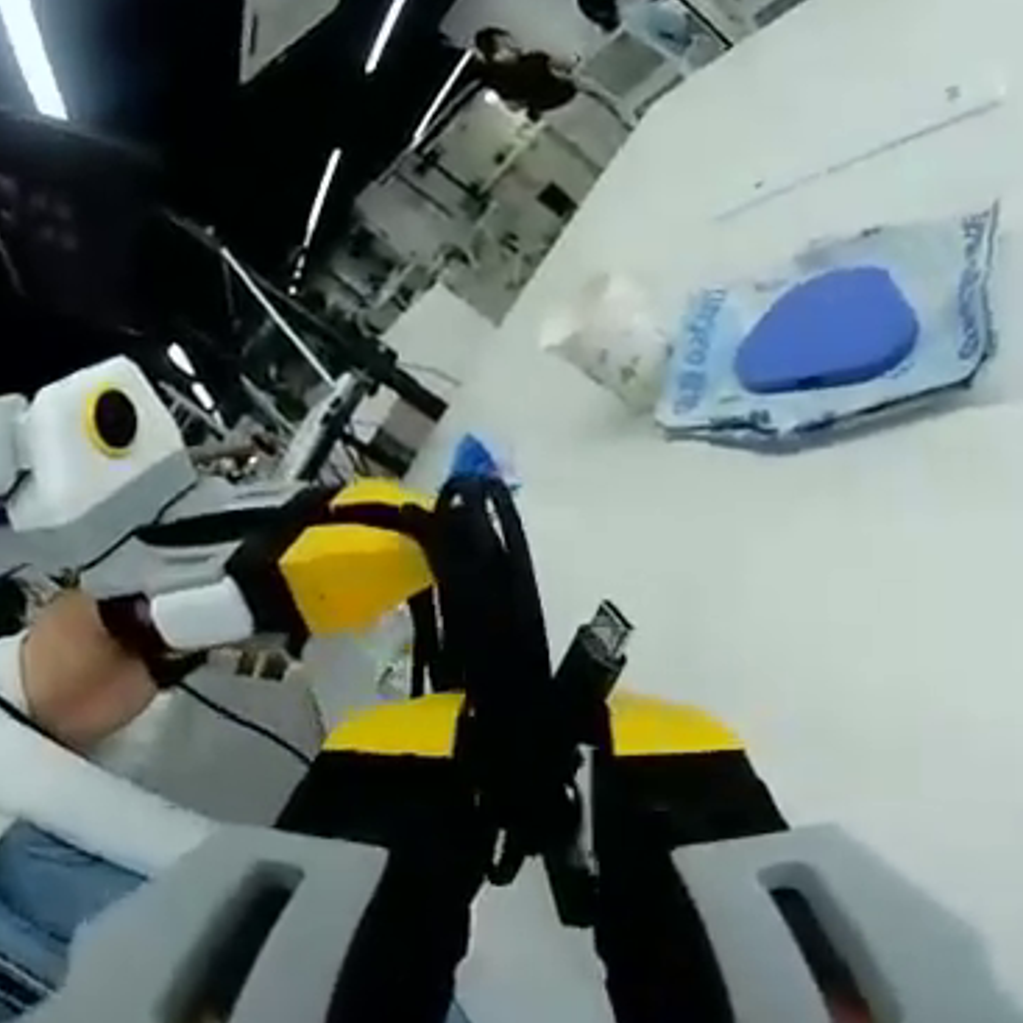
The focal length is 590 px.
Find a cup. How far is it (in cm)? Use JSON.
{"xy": [606, 338], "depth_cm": 35.4}
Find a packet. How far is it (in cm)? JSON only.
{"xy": [837, 330], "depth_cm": 25.7}
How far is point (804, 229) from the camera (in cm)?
35.5
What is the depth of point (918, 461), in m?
0.192
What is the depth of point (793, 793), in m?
0.155
